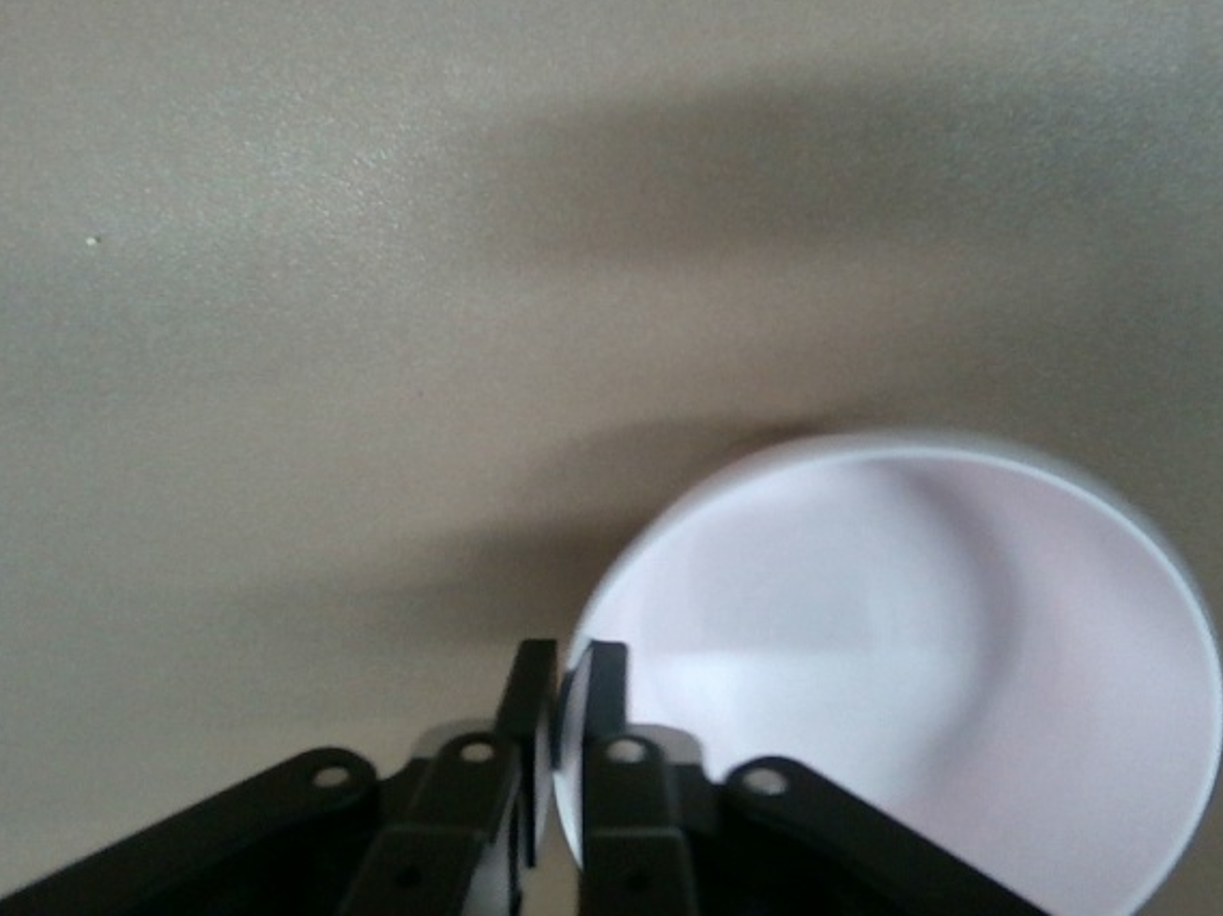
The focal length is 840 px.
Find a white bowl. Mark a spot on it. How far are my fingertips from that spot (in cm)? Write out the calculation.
Where the fingertips would meet: pixel (571, 724), depth ≈ 16.4 cm
White bowl: pixel (933, 620), depth ≈ 18.8 cm
Forward = object depth - fingertip depth = 18.8 - 16.4 = 2.4 cm
Right of the fingertips ≈ 8.1 cm
Down from the fingertips ≈ -1.4 cm
Distance = √(forward² + right² + down²) = √(2.4² + 8.1² + (-1.4)²) = 8.6 cm
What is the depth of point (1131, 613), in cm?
16.3
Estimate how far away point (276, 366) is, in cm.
17.4
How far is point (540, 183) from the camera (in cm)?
16.5
